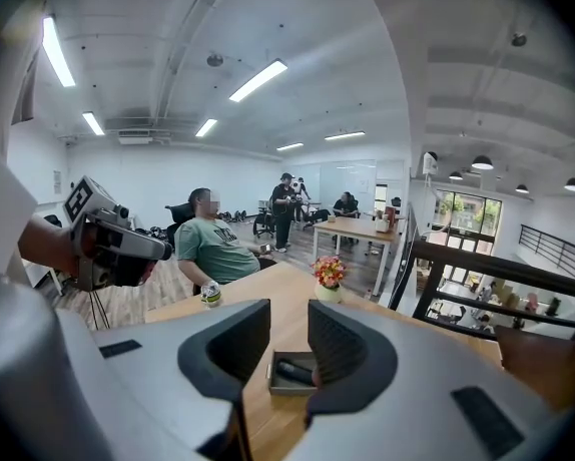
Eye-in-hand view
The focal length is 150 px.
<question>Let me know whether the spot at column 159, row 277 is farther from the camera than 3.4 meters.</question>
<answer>No</answer>
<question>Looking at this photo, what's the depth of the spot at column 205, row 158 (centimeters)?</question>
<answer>458.2 centimeters</answer>
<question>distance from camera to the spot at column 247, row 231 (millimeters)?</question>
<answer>4522 millimeters</answer>
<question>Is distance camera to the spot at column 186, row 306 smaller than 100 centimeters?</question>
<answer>Yes</answer>
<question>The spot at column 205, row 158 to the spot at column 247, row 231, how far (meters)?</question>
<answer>2.984 meters</answer>
